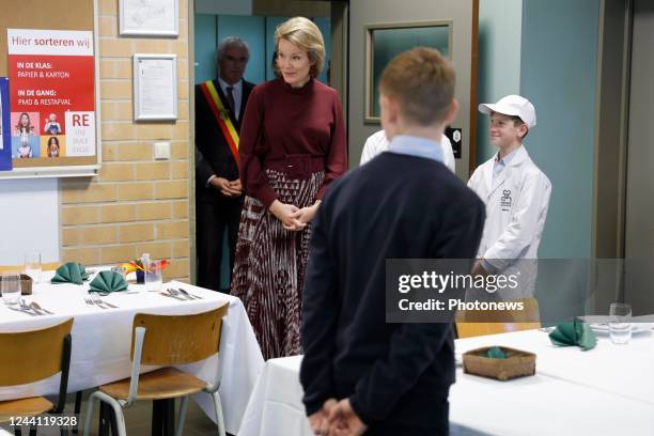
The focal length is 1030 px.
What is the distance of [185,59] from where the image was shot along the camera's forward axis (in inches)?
227

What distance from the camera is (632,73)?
6.05 meters

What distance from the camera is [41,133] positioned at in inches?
211

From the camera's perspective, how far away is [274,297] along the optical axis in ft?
15.9

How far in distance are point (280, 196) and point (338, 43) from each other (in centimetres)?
190

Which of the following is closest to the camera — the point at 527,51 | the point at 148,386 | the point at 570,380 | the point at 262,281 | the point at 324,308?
the point at 324,308

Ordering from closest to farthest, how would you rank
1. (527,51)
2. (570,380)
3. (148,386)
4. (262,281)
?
(570,380) → (148,386) → (262,281) → (527,51)

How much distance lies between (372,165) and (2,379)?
1974 millimetres

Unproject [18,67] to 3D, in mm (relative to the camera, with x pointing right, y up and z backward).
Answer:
(-1569, 764, -5230)

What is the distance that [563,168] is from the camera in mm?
6141

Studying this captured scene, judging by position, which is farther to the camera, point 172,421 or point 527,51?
point 527,51

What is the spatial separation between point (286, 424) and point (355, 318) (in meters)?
0.87

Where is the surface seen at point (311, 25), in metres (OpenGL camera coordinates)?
(-0.07, 0.87, -4.64)

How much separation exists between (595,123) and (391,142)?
14.1 feet

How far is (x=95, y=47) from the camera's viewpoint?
5.45 metres

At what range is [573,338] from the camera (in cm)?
320

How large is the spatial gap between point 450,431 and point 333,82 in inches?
167

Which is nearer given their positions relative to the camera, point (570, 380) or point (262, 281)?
point (570, 380)

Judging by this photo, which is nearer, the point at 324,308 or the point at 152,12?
the point at 324,308

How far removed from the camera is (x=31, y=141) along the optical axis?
5.31m

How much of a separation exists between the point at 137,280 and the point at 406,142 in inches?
101

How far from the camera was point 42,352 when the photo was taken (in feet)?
11.5

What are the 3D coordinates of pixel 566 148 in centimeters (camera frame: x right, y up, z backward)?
(143, 42, -612)
